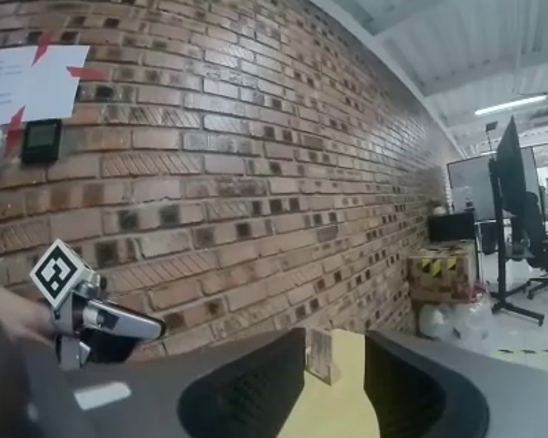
**What's the distance to the point at column 434, row 216 from the camera position in centimeters? Round it. Number only.**
148

**Compute the depth difference, the point at column 449, row 232 minus the point at column 186, row 146. (Unit: centimeters) Round it. Number only.**
80

**Does the point at column 442, row 227 or the point at column 183, row 135 sit farther from the camera?**
point at column 442, row 227

**For the log: distance between the point at column 339, row 346 and the point at column 442, row 227 in centimeters? Round it. Number only.**
151

**I'd like the distance from the camera to the point at column 339, row 346. (Unit: centimeters) Round it. Number only.**
60

